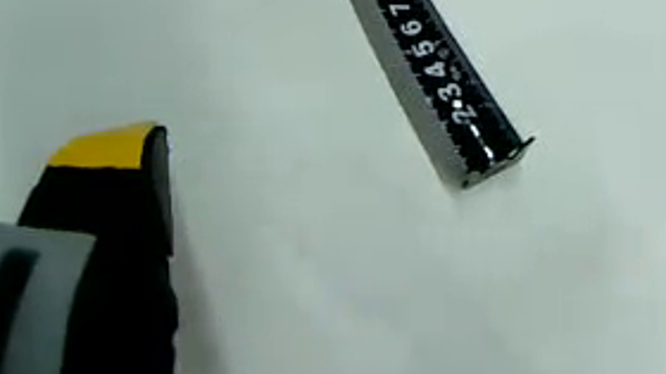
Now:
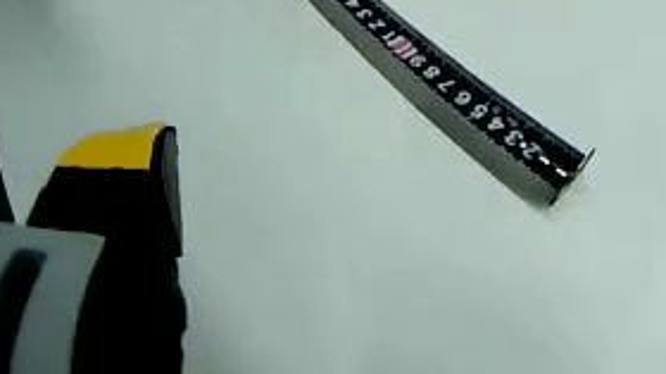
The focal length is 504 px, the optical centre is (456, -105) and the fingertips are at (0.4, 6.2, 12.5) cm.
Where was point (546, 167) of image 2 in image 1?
[473, 140]
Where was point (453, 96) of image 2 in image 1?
[400, 22]
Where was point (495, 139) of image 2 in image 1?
[427, 87]
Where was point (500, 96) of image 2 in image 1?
[453, 39]
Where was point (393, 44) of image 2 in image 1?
out of view
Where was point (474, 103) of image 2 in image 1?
[422, 37]
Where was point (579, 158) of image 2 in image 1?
[514, 142]
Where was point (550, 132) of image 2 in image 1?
[493, 99]
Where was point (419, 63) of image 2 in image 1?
out of view
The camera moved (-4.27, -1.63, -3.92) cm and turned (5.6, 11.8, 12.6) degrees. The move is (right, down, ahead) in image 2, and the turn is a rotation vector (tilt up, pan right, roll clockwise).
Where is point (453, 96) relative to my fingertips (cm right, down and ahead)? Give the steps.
Same point in image 1: (400, 22)
Lens distortion: small
Without the rotation = (400, 22) rotated by (-5.6, -11.8, -12.6) degrees = (326, 104)
Parallax in x = 326 − 453 = -127 px
Pixels from centre = 326 − 456 = -130 px
Depth = (focal length × move right − pixels from centre × move ahead) / parallax = (504 × (-4.27) − (-130) × (-3.92)) / (-127) = (-2152.08 − 509.6) / (-127) = -2661.68 / (-127) = 21.0 cm
Right of the camera ≈ -0.2 cm
Down from the camera ≈ 8.8 cm
Offset = (right, down, depth) − fingertips = (-0.2, 8.8, 21.0) − (0.4, 6.2, 12.5) = (-0.6, 2.6, 8.5) cm
Between the fingers? no
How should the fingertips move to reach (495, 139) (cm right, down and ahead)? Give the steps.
Same point in image 1: (427, 87)
Lens distortion: significant, but it mostly cancels in the depth
Without the rotation = (427, 87) rotated by (-5.6, -11.8, -12.6) degrees = (369, 165)
Parallax in x = 369 − 495 = -126 px
Pixels from centre = 369 − 456 = -87 px
Depth = (focal length × move right − pixels from centre × move ahead) / parallax = (504 × (-4.27) − (-87) × (-3.92)) / (-126) = (-2152.08 − 341.04) / (-126) = -2493.12 / (-126) = 19.8 cm
Right of the camera ≈ 1.7 cm
Down from the camera ≈ 10.5 cm
Offset = (right, down, depth) − fingertips = (1.7, 10.5, 19.8) − (0.4, 6.2, 12.5) = (1.3, 4.3, 7.3) cm
Between the fingers? no
